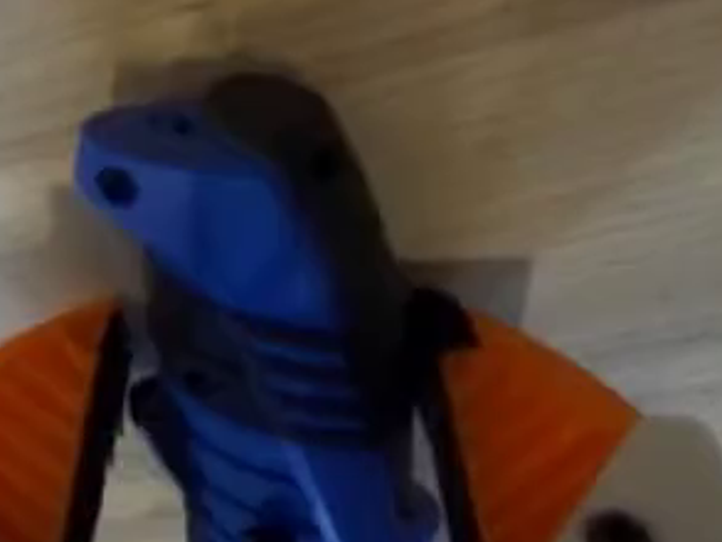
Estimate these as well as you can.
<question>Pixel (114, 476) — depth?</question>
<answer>20.8 cm.</answer>
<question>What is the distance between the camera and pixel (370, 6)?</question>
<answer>16.4 cm.</answer>
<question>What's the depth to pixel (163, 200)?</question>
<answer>15.6 cm.</answer>
